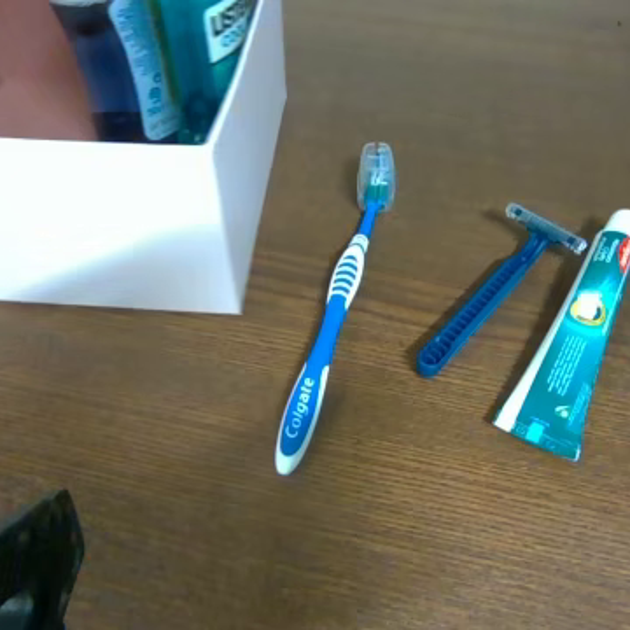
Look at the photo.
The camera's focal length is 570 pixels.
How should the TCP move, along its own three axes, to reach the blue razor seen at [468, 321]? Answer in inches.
Right 2.1 inches, then down 1.6 inches, then forward 6.6 inches.
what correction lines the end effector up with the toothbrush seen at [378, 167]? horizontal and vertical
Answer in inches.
Right 0.5 inches, then up 0.6 inches.
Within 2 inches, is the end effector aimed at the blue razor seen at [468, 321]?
No.
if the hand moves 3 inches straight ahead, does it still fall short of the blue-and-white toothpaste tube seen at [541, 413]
Yes.
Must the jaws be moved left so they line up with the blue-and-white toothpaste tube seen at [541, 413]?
No.
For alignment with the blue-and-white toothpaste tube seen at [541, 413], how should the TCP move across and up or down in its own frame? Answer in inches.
Right 3.0 inches, then down 2.5 inches.
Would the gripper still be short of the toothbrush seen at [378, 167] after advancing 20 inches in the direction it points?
No.
